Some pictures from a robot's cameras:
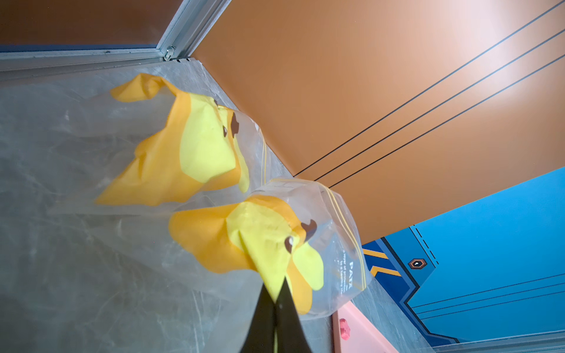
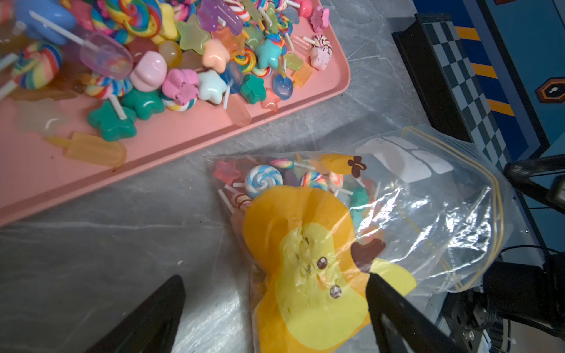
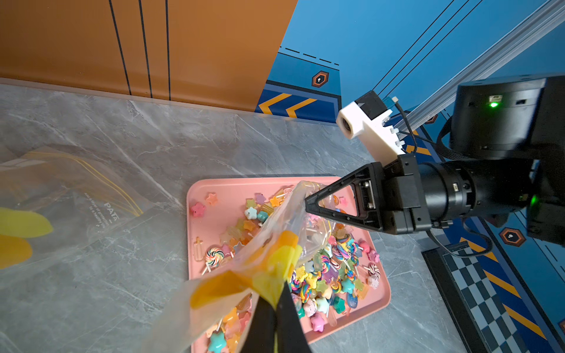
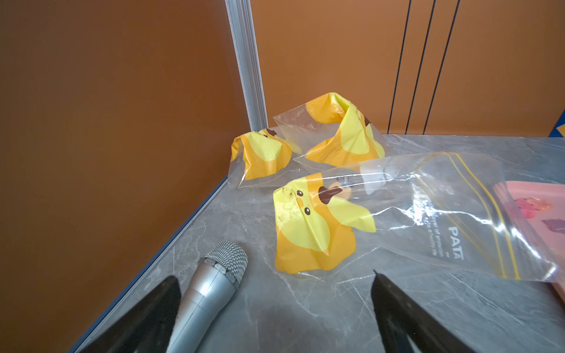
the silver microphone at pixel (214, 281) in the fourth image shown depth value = 0.179 m.
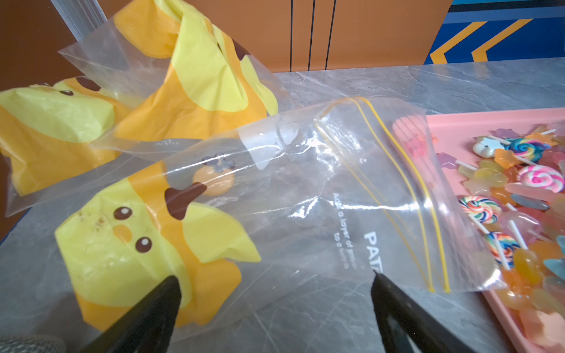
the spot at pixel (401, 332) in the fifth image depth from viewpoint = 0.081 m.
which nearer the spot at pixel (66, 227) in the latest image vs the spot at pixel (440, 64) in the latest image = The spot at pixel (66, 227) in the latest image.
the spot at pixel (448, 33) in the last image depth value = 0.371 m.
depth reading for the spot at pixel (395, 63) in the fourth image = 0.412 m.
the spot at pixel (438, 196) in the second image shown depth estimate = 0.147 m.
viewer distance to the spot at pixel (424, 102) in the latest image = 0.298 m.
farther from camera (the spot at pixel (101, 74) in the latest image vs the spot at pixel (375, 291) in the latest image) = The spot at pixel (101, 74) in the latest image.
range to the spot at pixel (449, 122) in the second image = 0.317 m.
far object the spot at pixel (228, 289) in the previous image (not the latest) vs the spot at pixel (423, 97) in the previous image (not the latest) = The spot at pixel (423, 97) in the previous image (not the latest).
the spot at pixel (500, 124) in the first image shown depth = 0.354 m.
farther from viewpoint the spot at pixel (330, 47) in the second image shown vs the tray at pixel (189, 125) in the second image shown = The spot at pixel (330, 47) in the second image shown.
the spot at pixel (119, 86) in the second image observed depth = 0.115 m.
